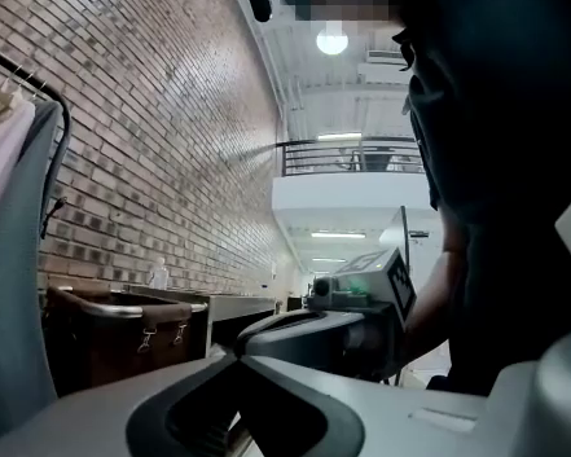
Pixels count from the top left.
Which one is farther, camera-wise: the spot at (64, 233) or the spot at (307, 220)? Reply in plain English.
The spot at (307, 220) is deeper.
Which one is farther, camera-wise: the spot at (285, 91) or the spot at (343, 216)? Reply in plain English.
The spot at (285, 91) is deeper.
Which one is farther, camera-wise: the spot at (313, 324) or the spot at (206, 128)? Reply in plain English.
The spot at (206, 128) is deeper.
